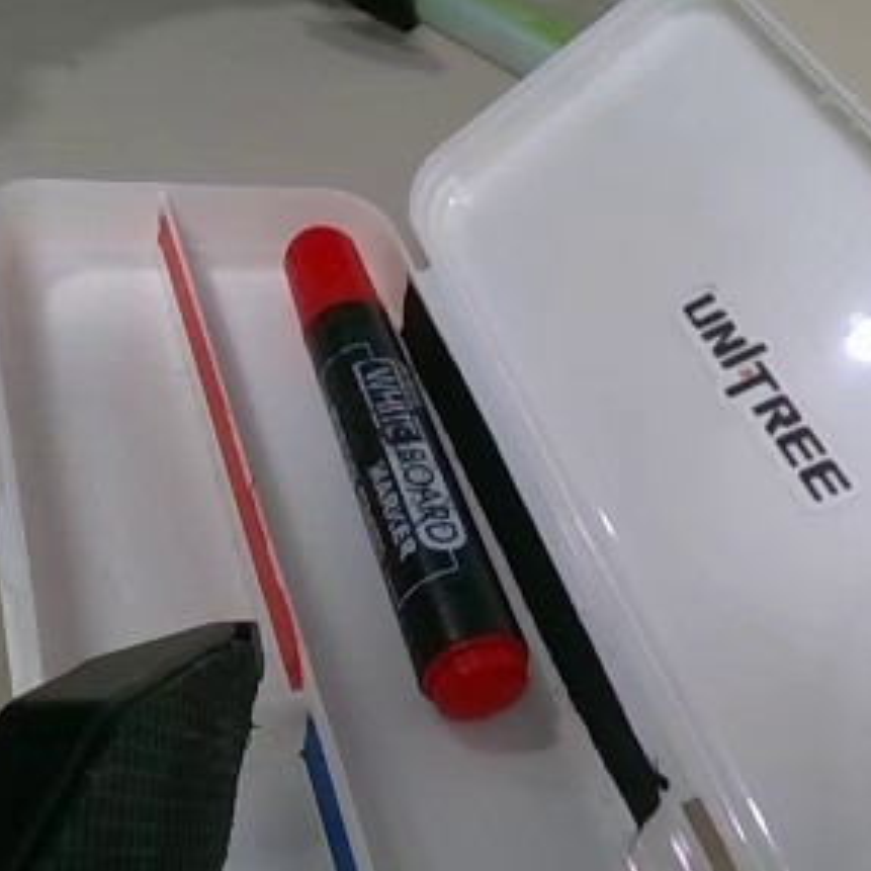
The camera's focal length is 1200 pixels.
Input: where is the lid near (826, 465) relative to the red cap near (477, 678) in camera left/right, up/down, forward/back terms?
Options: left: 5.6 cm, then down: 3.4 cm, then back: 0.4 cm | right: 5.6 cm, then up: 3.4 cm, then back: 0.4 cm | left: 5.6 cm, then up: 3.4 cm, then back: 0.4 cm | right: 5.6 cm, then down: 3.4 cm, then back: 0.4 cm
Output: right: 5.6 cm, then up: 3.4 cm, then back: 0.4 cm
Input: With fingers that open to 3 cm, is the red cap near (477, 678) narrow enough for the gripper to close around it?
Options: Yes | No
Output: Yes
